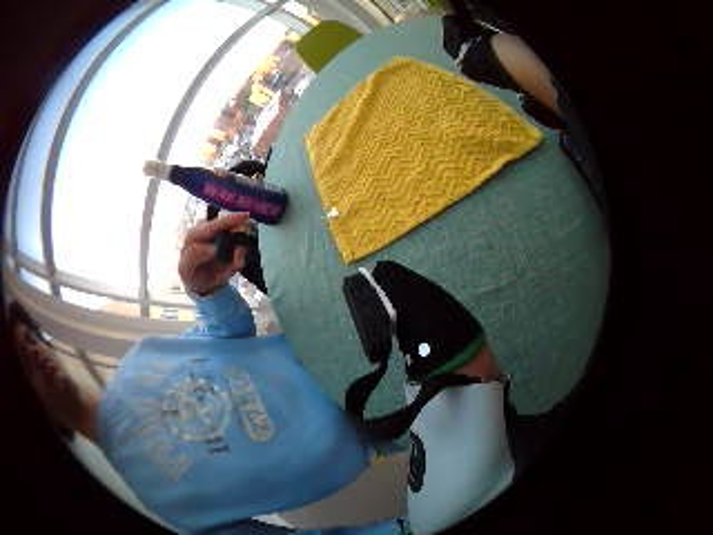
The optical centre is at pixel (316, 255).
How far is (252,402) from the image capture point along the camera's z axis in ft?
0.595

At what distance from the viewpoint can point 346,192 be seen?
22.9cm

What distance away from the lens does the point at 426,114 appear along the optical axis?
0.470ft

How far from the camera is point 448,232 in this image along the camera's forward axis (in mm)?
133

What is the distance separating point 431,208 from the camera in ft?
0.481

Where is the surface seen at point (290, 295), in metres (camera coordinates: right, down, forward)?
(-0.046, 0.071, 0.303)

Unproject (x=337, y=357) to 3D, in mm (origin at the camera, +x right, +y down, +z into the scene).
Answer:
(29, 139, 212)

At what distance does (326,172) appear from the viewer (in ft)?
0.848

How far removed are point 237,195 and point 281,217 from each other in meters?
0.101

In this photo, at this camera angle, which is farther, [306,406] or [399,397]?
[306,406]

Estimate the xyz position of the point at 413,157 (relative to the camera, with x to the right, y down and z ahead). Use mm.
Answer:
(109, -111, 161)

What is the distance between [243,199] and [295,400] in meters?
0.342

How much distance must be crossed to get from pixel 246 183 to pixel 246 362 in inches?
12.27

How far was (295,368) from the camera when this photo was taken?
257mm

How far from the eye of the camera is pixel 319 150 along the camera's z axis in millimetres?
276

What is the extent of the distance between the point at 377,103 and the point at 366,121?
0.116 ft

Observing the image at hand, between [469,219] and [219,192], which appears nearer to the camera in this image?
[469,219]

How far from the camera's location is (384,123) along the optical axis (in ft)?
0.618

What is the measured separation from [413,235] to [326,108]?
1.013 ft

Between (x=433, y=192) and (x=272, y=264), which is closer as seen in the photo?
(x=433, y=192)

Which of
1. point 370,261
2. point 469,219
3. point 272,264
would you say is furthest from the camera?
point 272,264

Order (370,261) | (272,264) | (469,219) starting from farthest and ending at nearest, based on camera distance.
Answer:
(272,264) → (370,261) → (469,219)

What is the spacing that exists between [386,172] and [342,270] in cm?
13.6
